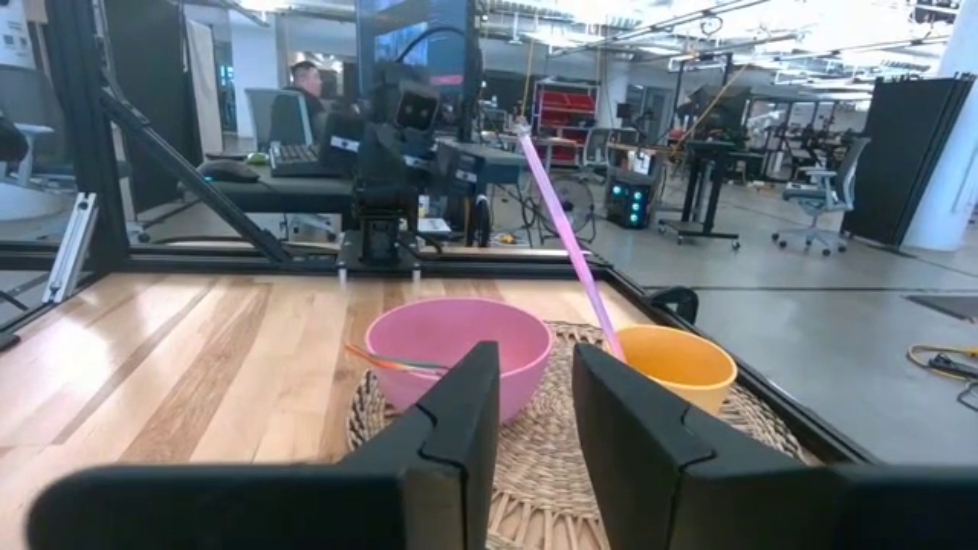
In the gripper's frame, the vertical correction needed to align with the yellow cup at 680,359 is 12.1 centimetres down.
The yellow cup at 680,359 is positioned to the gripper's right.
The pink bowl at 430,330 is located 36.0 centimetres from the end effector's fingertips.
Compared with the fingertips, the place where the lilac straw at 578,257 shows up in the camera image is higher.
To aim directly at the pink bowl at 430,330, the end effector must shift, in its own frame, down.
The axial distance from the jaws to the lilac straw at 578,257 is 17.8 centimetres.
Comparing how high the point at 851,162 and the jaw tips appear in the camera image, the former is higher.
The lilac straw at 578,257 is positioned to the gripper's right.
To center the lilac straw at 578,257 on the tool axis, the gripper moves 4.0 centimetres right and 3.6 centimetres down.
